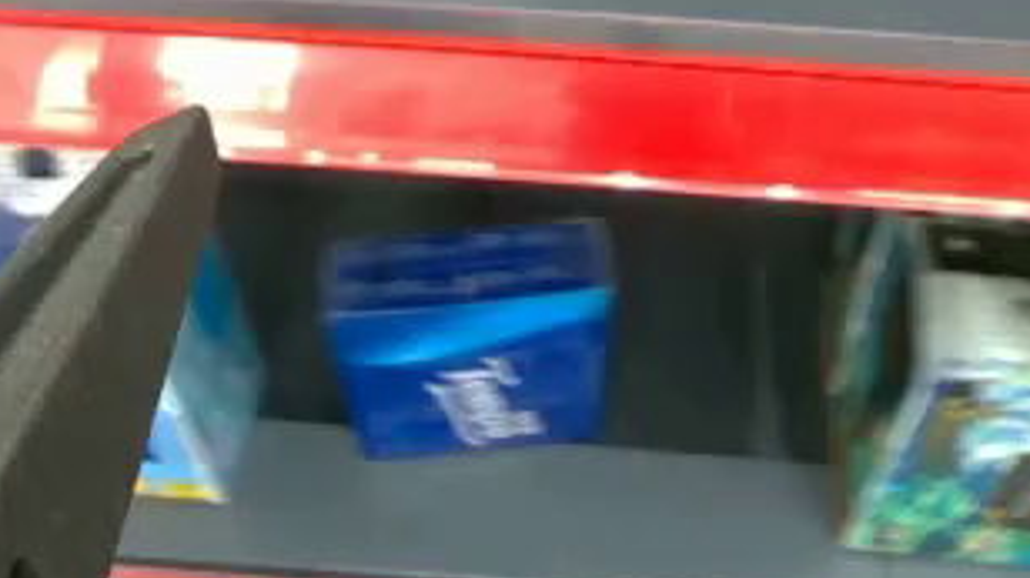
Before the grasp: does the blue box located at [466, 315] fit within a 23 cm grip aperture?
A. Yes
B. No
A
